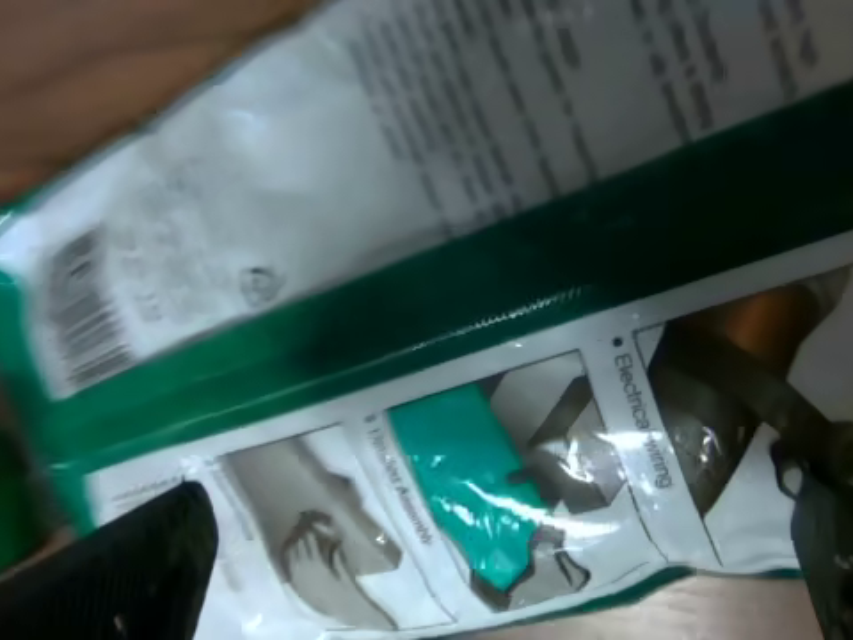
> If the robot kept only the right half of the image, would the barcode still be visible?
no
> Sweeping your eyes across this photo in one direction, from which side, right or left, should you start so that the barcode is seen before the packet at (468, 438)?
left
